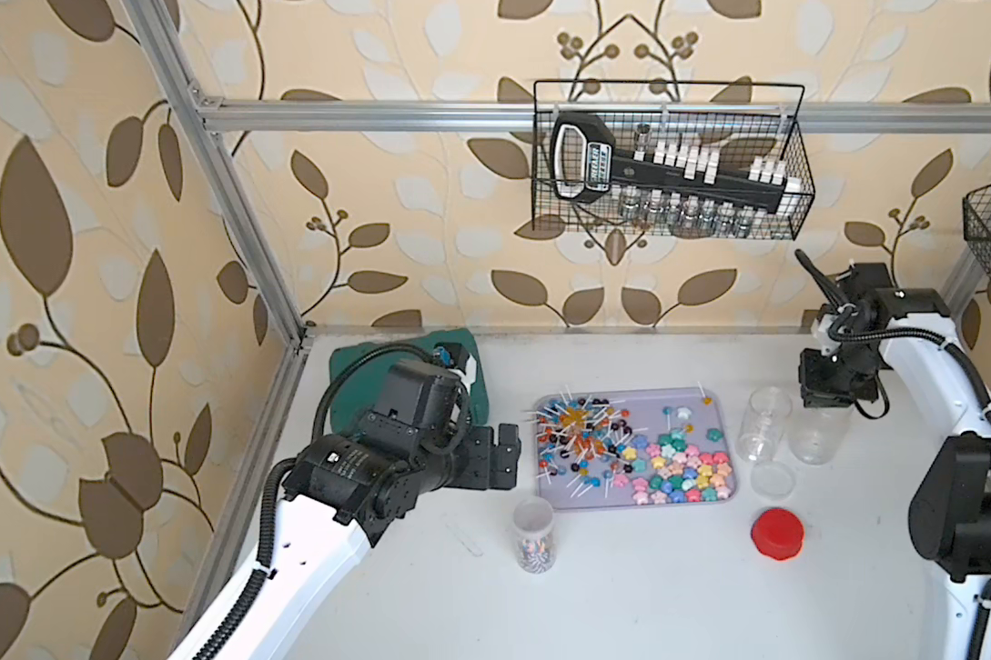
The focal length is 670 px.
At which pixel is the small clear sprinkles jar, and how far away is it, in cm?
(533, 519), 88.1 cm
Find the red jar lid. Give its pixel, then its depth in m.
(775, 532), 0.960 m
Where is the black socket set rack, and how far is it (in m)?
(665, 187), 0.876 m
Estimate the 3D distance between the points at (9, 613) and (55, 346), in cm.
27.0
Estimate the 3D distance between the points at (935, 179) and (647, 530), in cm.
69.1
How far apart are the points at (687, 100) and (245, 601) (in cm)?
82.5
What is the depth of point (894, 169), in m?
1.017
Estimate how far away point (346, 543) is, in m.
0.477
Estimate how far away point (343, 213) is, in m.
1.076
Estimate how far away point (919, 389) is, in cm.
66.9
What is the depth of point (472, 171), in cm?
101.3
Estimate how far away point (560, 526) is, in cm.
99.2
